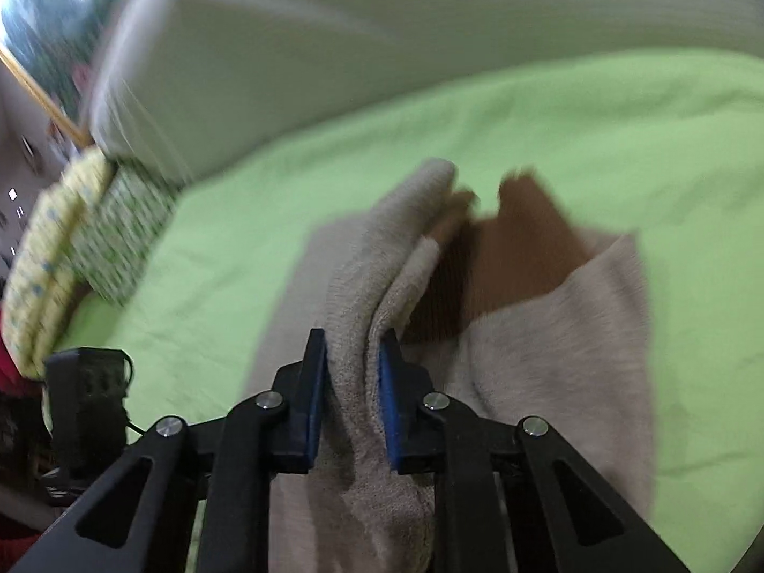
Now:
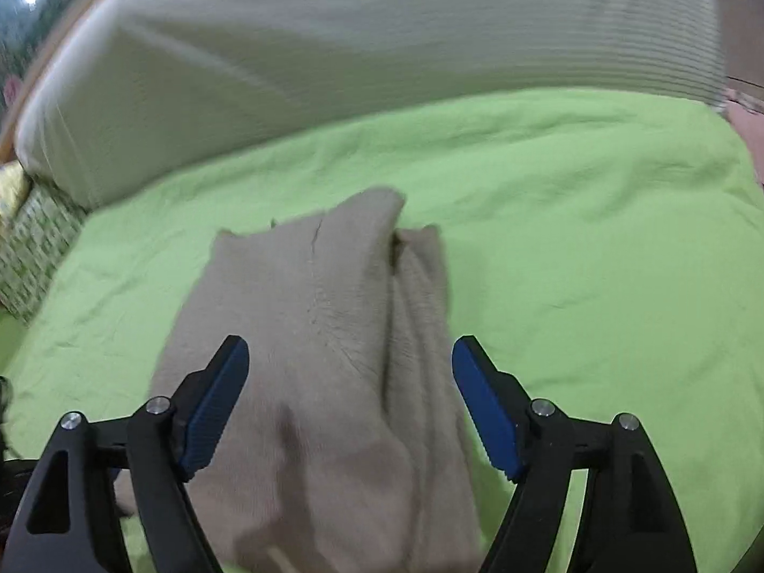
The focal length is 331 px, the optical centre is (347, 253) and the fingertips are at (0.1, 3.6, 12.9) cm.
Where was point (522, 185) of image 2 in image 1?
[713, 179]
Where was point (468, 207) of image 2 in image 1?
[662, 203]
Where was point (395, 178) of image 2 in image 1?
[560, 156]
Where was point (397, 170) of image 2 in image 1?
[564, 145]
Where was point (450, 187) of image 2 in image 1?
[632, 173]
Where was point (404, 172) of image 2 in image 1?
[572, 148]
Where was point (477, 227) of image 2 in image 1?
[668, 233]
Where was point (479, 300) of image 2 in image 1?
[669, 336]
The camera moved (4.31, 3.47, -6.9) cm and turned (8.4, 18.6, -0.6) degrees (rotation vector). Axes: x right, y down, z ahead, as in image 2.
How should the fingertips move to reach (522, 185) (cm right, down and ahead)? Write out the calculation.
Match in image 1: (713, 179)
Lens distortion: too large to triangulate
Estimated depth ≈ 25.3 cm
Right of the camera ≈ 15.1 cm
Down from the camera ≈ -5.9 cm
Offset = (right, down, depth) - fingertips = (15.1, -5.9, 25.3) - (0.1, 3.6, 12.9) = (15.0, -9.5, 12.4) cm
Between the fingers? no
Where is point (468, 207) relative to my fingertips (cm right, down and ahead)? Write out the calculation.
Match in image 1: (662, 203)
Lens distortion: too large to triangulate
Estimated depth ≈ 26.5 cm
Right of the camera ≈ 10.2 cm
Down from the camera ≈ -3.9 cm
Offset = (right, down, depth) - fingertips = (10.2, -3.9, 26.5) - (0.1, 3.6, 12.9) = (10.1, -7.5, 13.6) cm
Between the fingers? no
